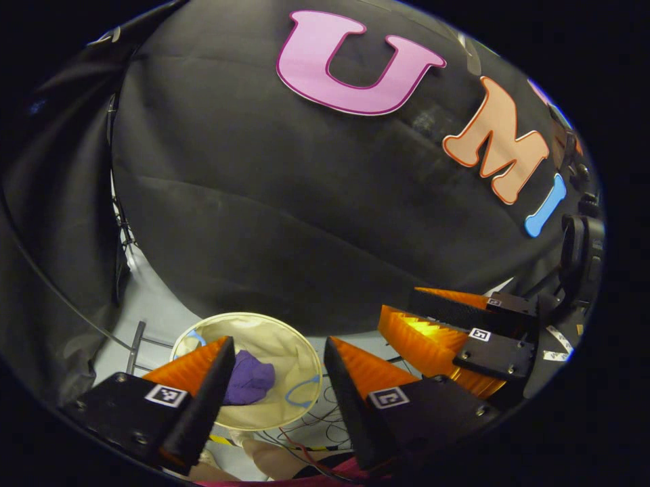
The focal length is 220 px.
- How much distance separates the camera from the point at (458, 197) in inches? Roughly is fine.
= 16
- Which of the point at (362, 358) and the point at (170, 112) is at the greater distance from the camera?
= point at (170, 112)
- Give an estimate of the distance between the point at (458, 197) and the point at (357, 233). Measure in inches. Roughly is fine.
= 10
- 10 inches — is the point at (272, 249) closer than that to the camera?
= No.
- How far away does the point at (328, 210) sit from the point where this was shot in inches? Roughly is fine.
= 17
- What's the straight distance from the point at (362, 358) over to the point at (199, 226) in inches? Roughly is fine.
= 16
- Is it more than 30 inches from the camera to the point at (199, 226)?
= No.
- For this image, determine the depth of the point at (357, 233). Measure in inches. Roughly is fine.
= 18
